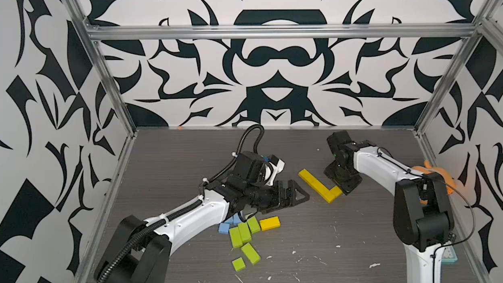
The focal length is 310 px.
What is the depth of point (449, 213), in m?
0.585
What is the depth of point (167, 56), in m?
1.019
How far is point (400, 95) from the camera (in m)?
1.157
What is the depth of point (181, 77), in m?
1.093
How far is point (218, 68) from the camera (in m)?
1.066
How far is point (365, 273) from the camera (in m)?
0.875
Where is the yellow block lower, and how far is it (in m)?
(266, 224), 0.957 m
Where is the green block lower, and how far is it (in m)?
(248, 250), 0.902 m
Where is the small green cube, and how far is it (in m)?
(238, 263), 0.880 m
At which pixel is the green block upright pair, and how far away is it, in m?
(239, 235), 0.931 m
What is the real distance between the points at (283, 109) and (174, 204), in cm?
74.4
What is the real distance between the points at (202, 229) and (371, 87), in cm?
85.8
